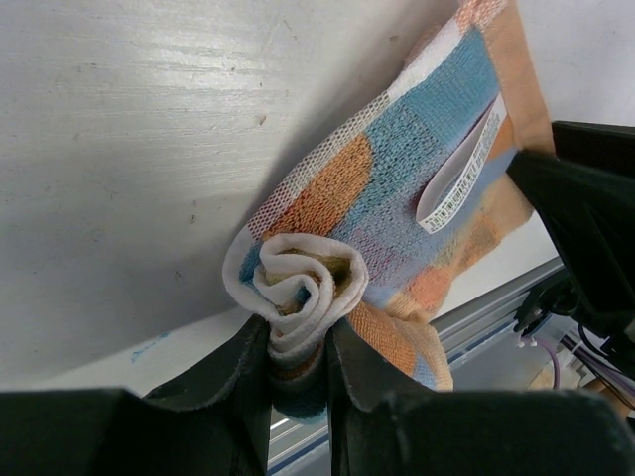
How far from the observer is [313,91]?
115mm

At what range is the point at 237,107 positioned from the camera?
0.104m

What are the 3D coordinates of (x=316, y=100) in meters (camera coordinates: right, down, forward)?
(-0.002, -0.043, 0.117)

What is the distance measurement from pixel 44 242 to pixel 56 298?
0.064 ft

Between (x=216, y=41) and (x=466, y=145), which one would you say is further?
(x=466, y=145)

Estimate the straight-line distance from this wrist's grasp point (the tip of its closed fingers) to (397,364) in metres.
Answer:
0.045

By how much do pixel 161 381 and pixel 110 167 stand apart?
0.094m

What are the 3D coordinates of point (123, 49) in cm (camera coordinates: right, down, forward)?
(-4.3, -4.1, 8.2)

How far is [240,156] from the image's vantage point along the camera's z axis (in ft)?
0.373

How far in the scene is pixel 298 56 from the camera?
0.105m

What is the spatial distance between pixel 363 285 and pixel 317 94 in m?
0.061

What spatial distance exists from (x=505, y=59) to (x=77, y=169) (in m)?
0.134

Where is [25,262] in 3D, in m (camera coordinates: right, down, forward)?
(-0.075, 0.005, 0.096)

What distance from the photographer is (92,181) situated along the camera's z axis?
0.308 ft

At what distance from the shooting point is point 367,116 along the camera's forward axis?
4.72 inches

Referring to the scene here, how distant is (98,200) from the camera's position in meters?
0.097

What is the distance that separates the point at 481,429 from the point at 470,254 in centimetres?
17.3

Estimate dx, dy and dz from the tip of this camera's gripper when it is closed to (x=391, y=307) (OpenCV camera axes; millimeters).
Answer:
(38, 6, 26)

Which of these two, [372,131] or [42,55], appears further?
[372,131]

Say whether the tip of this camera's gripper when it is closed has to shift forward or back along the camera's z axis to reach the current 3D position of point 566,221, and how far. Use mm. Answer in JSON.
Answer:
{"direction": "forward", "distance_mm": 25}

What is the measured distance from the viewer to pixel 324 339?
0.114 metres

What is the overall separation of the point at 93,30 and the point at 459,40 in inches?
3.93

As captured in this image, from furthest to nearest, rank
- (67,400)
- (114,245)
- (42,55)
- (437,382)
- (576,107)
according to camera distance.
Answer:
(576,107), (437,382), (114,245), (42,55), (67,400)

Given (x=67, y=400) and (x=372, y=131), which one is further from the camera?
(x=372, y=131)

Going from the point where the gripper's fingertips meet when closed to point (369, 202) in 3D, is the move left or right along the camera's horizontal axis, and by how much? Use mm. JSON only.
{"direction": "right", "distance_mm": 24}

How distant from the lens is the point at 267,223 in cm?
12.5

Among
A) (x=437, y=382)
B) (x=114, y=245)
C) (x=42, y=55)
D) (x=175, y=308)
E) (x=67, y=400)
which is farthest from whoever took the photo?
(x=437, y=382)
